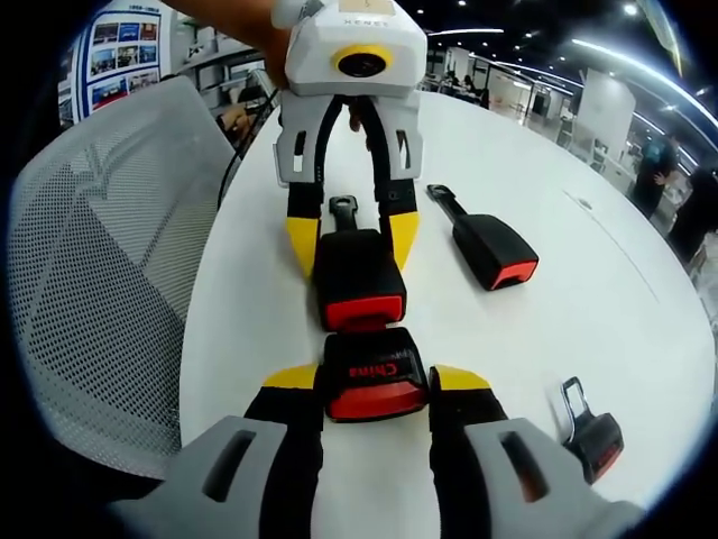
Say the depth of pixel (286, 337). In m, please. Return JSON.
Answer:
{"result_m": 0.145}
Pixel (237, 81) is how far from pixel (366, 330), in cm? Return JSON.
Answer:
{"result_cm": 244.1}
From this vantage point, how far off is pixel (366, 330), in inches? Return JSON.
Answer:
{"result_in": 5.1}
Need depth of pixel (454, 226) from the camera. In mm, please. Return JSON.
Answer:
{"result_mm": 209}
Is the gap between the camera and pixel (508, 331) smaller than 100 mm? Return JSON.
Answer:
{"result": false}
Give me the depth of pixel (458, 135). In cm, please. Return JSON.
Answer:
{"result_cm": 50.2}
